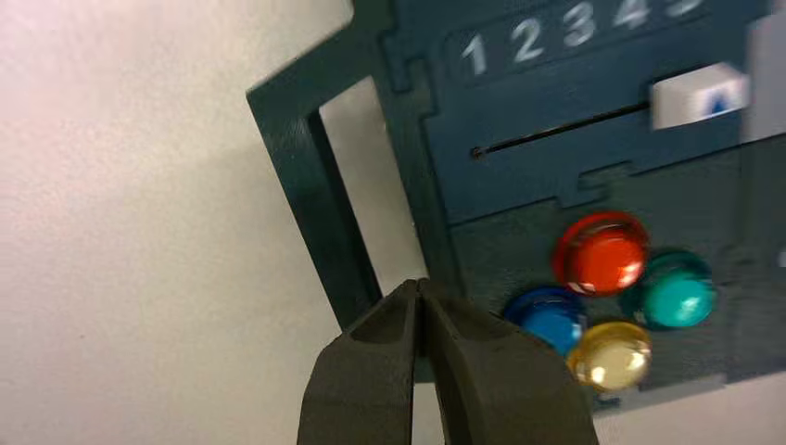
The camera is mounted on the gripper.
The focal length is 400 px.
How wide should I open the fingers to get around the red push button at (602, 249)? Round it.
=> 3 cm
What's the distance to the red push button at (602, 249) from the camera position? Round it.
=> 13 cm
